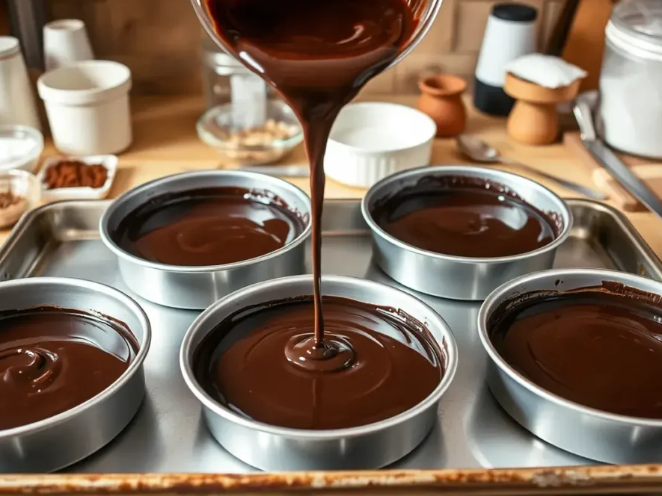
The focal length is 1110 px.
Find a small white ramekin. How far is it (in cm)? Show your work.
Position in the image: (377, 143)
Endpoints: (325, 158), (434, 125)
Size in the image = √((434 − 325)² + (158 − 125)²) = 114 px
Actual size ≈ 10.1 cm
Distance from the camera = focal length × actual size ÷ size in the image = 1110 × 10.1 ÷ 114 = 98.3 cm
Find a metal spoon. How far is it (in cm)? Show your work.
Position in the image: (494, 156)
Endpoints: (457, 141), (606, 198)
Size in the image = √((606 − 457)² + (198 − 141)²) = 160 px
Actual size ≈ 14.1 cm
Distance from the camera = focal length × actual size ÷ size in the image = 1110 × 14.1 ÷ 160 = 97.8 cm
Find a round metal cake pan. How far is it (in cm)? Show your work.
Position in the image: (319, 442)
Endpoints: (190, 388), (447, 388)
Size in the image = 447 − 190 = 257 px
Actual size ≈ 16.1 cm
Distance from the camera = focal length × actual size ÷ size in the image = 1110 × 16.1 ÷ 257 = 69.5 cm
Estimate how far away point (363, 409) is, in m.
0.711
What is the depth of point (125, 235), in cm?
86.1
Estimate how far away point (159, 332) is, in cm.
80.1
